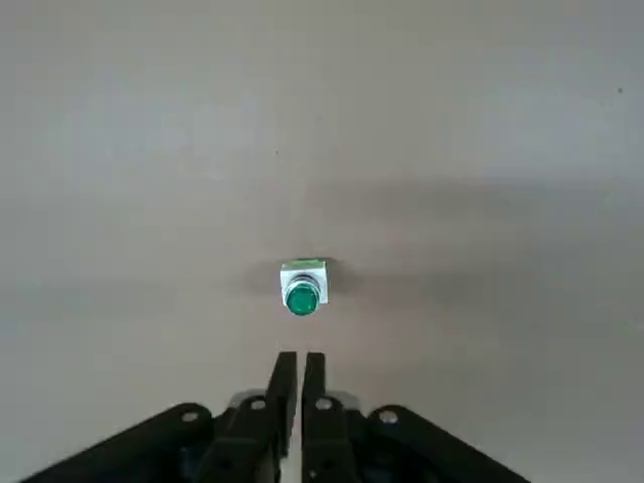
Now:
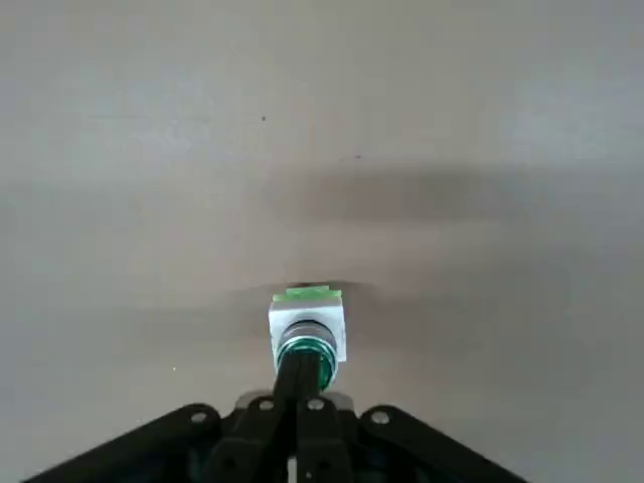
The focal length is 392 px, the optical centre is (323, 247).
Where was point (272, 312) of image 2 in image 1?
[282, 271]
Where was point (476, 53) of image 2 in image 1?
[409, 112]
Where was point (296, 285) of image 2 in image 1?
[299, 259]
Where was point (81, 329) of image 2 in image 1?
[155, 289]
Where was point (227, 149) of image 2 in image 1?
[253, 172]
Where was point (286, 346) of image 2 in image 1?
[289, 288]
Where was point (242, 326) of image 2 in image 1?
[261, 287]
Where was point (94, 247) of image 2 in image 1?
[166, 235]
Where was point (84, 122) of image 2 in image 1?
[163, 155]
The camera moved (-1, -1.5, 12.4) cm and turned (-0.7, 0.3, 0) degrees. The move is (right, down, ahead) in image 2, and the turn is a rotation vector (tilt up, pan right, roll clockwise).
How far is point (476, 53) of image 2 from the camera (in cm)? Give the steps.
In image 1: (409, 112)
Lens distortion: small
With the camera's turn undone = (409, 112) rotated by (0.7, -0.3, 0) degrees = (407, 107)
Shift in x = 407 - 476 = -69 px
Pixels from centre = 407 - 323 = 84 px
Depth = (focal length * move right - pixels from centre * move ahead) / shift = (392 * (-1) - 84 * 12.4) / (-69) = (-392 - 1041.6) / (-69) = -1433.6 / (-69) = 20.8 cm
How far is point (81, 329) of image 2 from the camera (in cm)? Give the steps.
In image 1: (155, 289)
Lens distortion: small
With the camera's turn undone = (155, 289) rotated by (0.7, -0.3, 0) degrees = (153, 284)
Shift in x = 153 - 81 = 72 px
Pixels from centre = 153 - 323 = -170 px
Depth = (focal length * move right - pixels from centre * move ahead) / shift = (392 * (-1) - (-170) * 12.4) / 72 = (-392 - (-2108)) / 72 = 1716 / 72 = 23.8 cm
